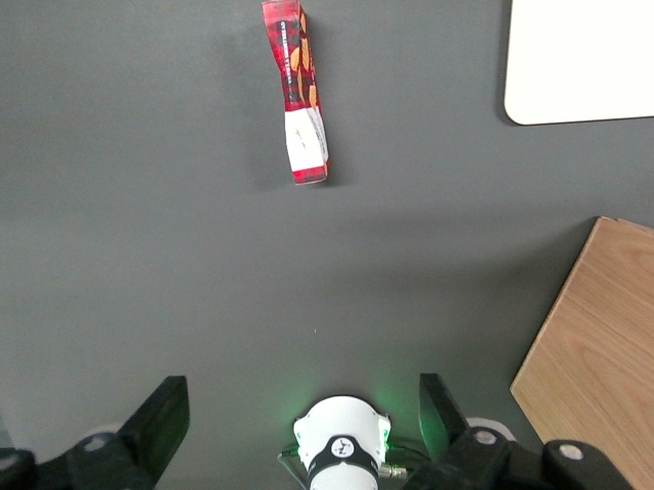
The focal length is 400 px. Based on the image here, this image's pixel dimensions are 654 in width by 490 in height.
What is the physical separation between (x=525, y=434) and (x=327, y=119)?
2.550ft

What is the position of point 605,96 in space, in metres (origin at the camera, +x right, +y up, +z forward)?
(0.427, 0.239, 0.610)

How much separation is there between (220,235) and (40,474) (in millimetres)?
610

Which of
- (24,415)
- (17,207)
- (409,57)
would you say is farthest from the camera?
(24,415)

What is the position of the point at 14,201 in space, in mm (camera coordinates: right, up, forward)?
(-535, 83, 669)

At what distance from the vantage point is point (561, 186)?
664 millimetres

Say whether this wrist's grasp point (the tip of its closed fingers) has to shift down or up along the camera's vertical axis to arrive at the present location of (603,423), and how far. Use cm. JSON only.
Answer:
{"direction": "down", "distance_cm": 20.2}

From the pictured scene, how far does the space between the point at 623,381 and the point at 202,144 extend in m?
0.72

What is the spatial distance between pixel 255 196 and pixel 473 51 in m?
0.41

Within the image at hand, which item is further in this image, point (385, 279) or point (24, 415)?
point (24, 415)

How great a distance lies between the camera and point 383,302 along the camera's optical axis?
2.432ft

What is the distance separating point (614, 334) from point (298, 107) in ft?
1.89

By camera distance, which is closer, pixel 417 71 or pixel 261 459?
pixel 417 71

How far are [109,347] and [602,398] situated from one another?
0.86 metres

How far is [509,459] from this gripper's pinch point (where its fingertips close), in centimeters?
8.7

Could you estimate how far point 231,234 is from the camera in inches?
27.27

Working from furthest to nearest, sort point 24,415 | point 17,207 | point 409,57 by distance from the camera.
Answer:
point 24,415
point 17,207
point 409,57

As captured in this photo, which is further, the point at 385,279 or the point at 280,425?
the point at 280,425

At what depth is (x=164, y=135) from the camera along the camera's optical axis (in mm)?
630

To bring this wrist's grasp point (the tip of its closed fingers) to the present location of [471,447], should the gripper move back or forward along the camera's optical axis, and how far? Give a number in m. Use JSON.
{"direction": "back", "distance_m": 0.065}

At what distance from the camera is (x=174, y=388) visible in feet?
0.45

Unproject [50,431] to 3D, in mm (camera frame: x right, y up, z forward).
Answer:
(-602, -391, 850)

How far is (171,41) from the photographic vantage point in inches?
22.89

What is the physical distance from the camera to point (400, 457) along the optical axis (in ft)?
2.86

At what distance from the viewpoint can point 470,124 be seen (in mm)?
627

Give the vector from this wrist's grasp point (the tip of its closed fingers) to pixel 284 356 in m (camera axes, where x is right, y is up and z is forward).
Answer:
(-0.077, -0.159, 0.621)

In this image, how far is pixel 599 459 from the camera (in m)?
0.09
